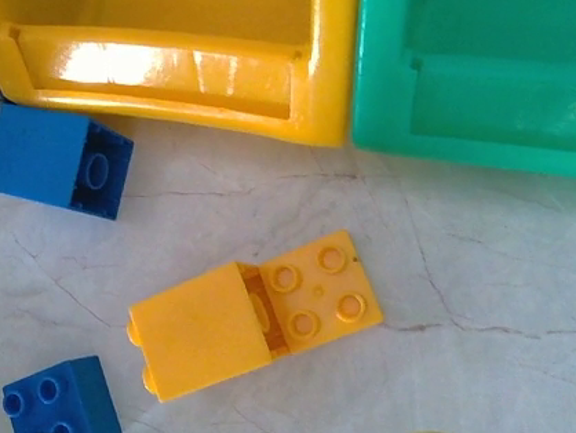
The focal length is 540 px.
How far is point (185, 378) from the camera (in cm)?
16.2
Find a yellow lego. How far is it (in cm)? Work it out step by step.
Location: (214, 328)
Edge pixels: (143, 353), (364, 270)
Apparent size = sqrt((364 - 143)**2 + (353 - 270)**2) = 236 px
True size ~ 7.3 cm
Depth = focal length * true size / apparent size = 540 * 7.3 / 236 = 16.7 cm
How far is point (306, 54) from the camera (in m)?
0.138
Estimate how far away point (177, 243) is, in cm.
20.1
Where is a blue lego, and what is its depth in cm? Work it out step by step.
Location: (58, 159)
Edge pixels: (47, 202), (69, 114)
Apparent size = sqrt((69 - 47)**2 + (202 - 114)**2) = 91 px
True size ~ 3.1 cm
Depth = focal length * true size / apparent size = 540 * 3.1 / 91 = 18.4 cm
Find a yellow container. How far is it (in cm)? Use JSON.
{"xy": [171, 15], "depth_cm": 20.2}
